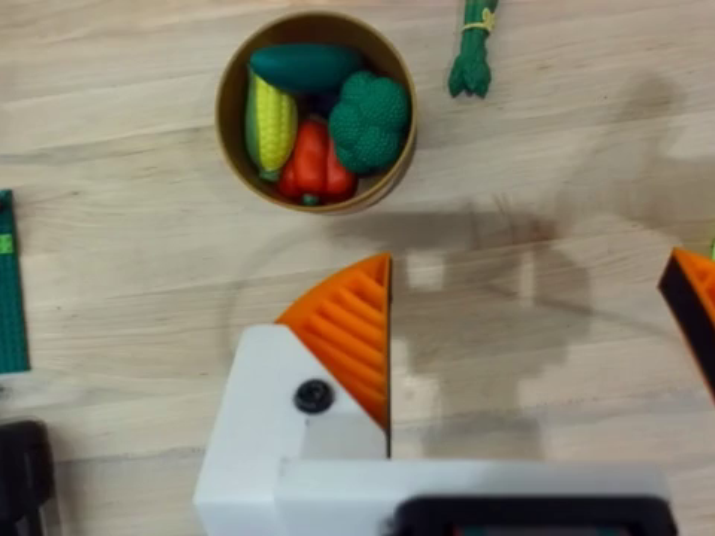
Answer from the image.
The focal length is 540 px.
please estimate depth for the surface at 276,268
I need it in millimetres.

446 millimetres

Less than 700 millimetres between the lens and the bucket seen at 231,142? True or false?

true

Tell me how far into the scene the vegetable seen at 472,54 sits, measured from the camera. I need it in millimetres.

414 millimetres

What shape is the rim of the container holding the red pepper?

The rim is round.

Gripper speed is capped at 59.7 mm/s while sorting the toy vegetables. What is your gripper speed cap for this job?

59.7 mm/s

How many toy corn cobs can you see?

There is one toy corn cob.

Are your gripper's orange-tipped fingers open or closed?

Open

